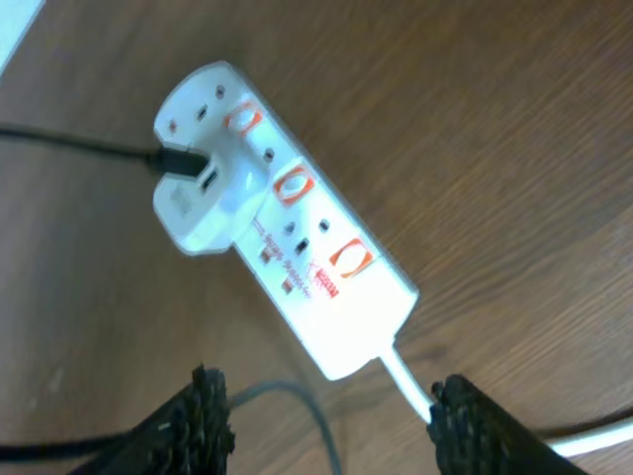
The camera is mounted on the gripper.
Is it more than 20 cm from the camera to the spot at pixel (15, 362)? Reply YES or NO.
YES
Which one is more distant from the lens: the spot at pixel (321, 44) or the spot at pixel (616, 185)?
The spot at pixel (321, 44), by depth.
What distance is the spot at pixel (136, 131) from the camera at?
About 33.3 cm.
